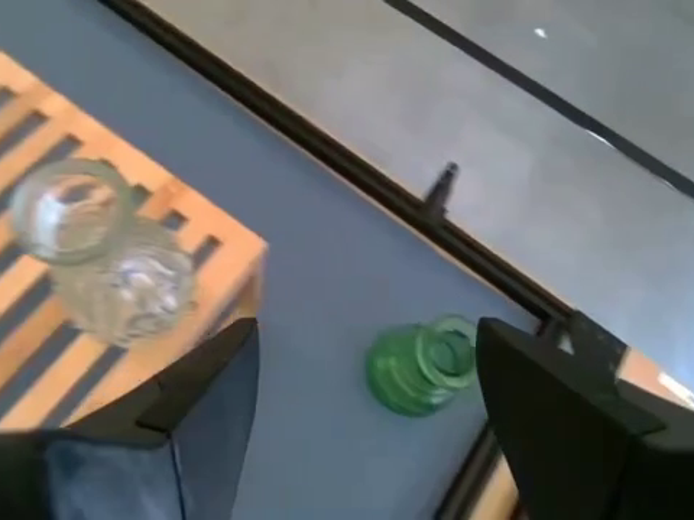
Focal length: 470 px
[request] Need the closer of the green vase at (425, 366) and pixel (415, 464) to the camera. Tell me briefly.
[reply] The green vase at (425, 366), it seems.
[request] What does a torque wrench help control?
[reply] How tightly a bolt is fastened
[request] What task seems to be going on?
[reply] The gripper seems to be moving glass containers to or from a slatted wooden rack.
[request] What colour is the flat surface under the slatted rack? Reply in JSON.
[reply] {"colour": "blue-grey"}
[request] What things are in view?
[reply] A green glass vase, a clear glass jar, a slatted wooden rack, a dark rail and the gripper's dark fingers are in view.
